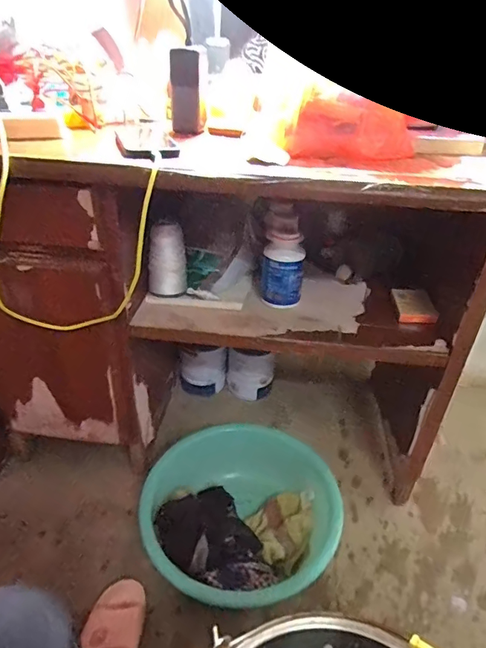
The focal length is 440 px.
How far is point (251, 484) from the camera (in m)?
0.770
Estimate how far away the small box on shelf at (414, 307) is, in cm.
82.5
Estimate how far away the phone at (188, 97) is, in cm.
74.3
